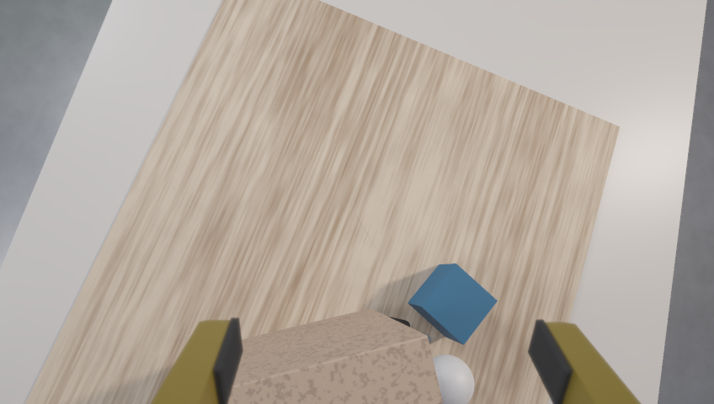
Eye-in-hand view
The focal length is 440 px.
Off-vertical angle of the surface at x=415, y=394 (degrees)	90
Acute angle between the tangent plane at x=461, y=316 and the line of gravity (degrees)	90
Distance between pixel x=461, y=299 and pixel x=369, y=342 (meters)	0.142
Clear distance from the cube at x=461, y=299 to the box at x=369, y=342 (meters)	0.033
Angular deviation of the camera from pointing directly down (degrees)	12
